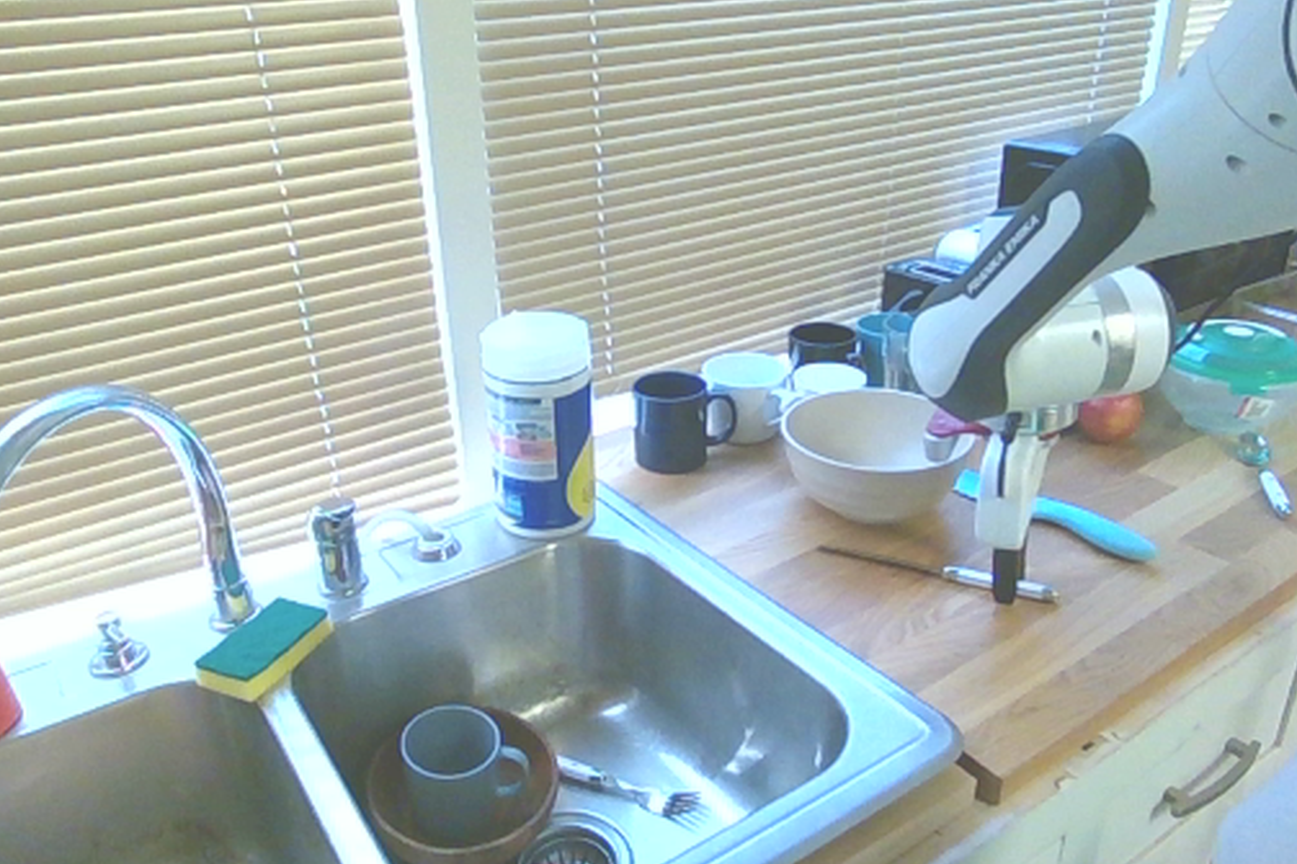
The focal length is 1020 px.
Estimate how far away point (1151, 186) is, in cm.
54.0
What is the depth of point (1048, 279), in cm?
60.1
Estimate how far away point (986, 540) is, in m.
0.80
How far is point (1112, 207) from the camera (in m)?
0.55
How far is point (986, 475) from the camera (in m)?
0.79
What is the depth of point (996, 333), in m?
0.65
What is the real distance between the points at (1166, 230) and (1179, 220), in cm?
0.9
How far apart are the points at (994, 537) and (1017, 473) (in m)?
0.06
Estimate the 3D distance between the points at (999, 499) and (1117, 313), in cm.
17.1
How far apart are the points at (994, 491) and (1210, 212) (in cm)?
30.9
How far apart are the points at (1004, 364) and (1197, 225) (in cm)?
16.1
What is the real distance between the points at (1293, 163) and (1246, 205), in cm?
3.2
